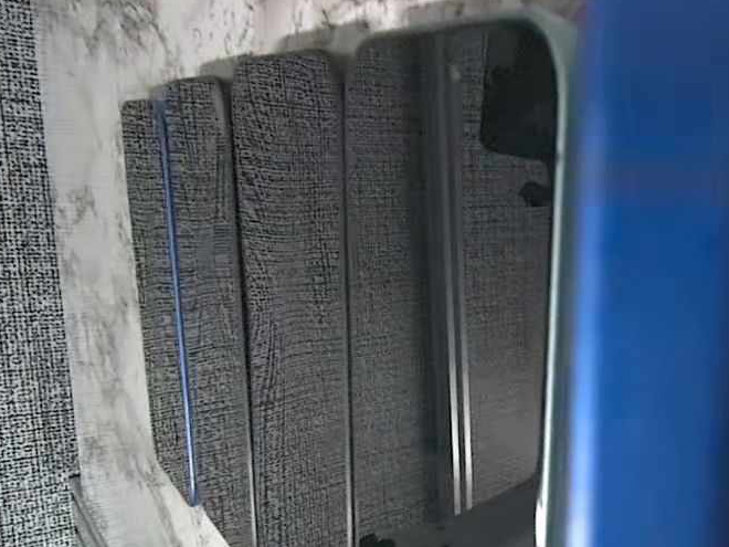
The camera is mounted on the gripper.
**Question:** Depth order question: does the point at (309, 125) come after the point at (410, 498) going away from the camera? Write 1 for yes and 0 for no.
**Answer:** 1

**Question:** Which is nearest the camera out of the point at (144, 7) and the point at (383, 231)? Reply in plain English.
**Answer:** The point at (383, 231).

**Question:** Figure out whether the point at (95, 239) or the point at (13, 311) is nearer the camera. Reply in plain English.
**Answer:** the point at (95, 239)

**Question:** If I'm looking through this camera, how far away is the point at (408, 95)? Reply in plain English.
**Answer:** Maybe 140 millimeters.

